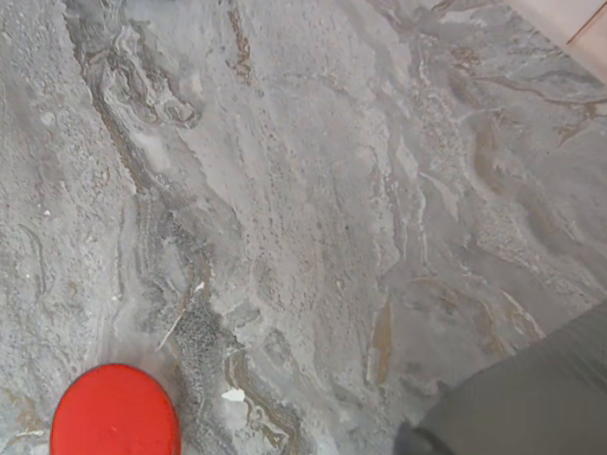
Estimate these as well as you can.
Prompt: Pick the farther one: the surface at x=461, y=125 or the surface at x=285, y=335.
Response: The surface at x=461, y=125

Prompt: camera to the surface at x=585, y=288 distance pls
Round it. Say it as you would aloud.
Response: Forty-four centimetres

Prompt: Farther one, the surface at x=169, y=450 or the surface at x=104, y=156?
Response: The surface at x=104, y=156

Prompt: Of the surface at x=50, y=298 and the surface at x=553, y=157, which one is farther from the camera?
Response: The surface at x=553, y=157

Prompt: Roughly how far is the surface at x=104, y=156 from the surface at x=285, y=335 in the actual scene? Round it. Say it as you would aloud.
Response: Sixteen centimetres

